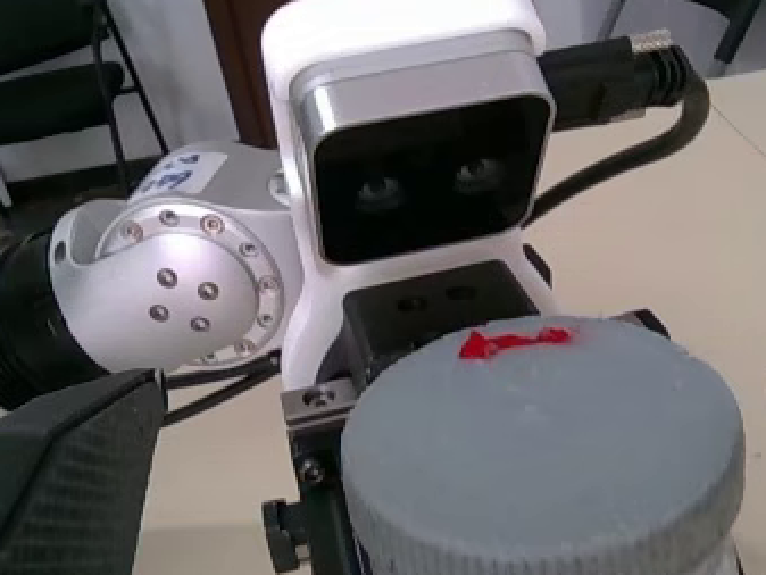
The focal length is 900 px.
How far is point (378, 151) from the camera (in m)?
0.147
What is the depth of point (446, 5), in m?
0.148
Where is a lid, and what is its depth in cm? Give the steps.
Location: (544, 455)
Endpoints: (344, 467), (742, 467)
Apparent span = 742 − 344 = 398 px
Physical span ≈ 4.2 cm
Distance = focal length × physical span / apparent span = 900 × 4.2 / 398 = 9.5 cm
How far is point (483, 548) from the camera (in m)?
0.085
